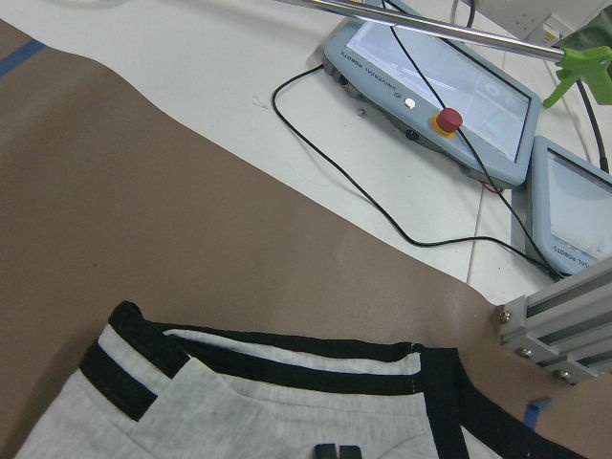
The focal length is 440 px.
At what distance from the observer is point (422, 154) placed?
0.55m

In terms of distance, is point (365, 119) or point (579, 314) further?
point (365, 119)

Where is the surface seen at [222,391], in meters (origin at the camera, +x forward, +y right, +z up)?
(0.212, -0.040, -0.076)

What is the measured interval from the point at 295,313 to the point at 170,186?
109 millimetres

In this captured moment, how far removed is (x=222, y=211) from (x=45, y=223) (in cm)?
9.7

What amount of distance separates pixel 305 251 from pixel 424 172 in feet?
0.98

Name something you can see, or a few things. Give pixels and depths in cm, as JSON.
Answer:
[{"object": "striped cuff", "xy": [286, 374], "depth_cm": 24.0}]

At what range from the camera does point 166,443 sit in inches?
7.69

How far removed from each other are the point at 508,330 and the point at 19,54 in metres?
0.37

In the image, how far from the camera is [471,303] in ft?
1.04

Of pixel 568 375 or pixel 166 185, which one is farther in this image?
pixel 568 375

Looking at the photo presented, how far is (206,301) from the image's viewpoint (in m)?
0.25

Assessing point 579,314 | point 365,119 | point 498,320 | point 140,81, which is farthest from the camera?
point 365,119

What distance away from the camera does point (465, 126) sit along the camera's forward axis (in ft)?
1.85

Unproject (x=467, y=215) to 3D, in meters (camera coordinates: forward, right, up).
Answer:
(0.529, 0.191, 0.020)

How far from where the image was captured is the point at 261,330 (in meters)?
0.25

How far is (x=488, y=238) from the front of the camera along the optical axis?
0.52m

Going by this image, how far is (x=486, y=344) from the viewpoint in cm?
30.5
